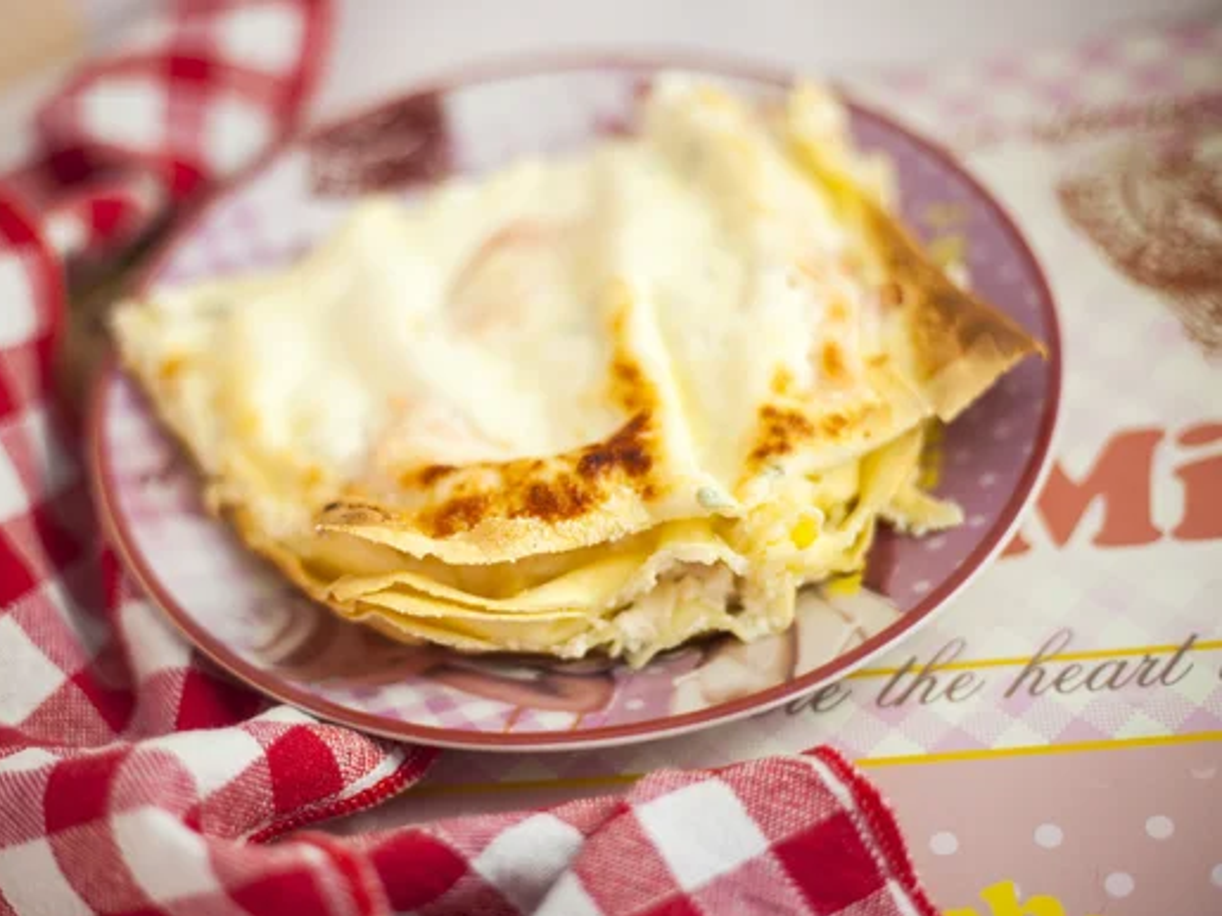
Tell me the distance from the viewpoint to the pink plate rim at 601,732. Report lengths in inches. 14.3 inches
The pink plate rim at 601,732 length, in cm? 19.5 centimetres
